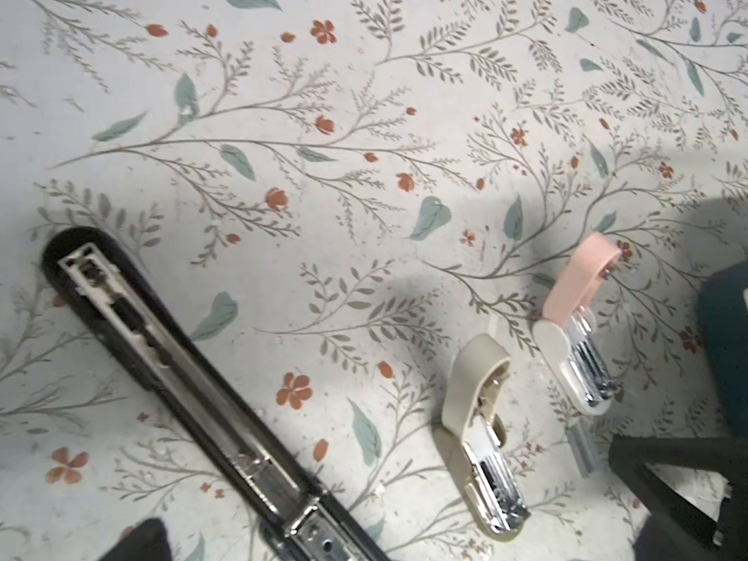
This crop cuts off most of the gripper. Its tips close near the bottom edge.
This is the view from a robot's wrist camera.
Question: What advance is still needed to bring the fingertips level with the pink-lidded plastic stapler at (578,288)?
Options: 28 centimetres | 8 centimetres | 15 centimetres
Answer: 15 centimetres

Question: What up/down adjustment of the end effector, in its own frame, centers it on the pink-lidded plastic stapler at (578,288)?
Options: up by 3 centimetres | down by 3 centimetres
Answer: down by 3 centimetres

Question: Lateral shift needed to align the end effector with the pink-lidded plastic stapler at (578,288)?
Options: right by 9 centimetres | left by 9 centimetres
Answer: right by 9 centimetres

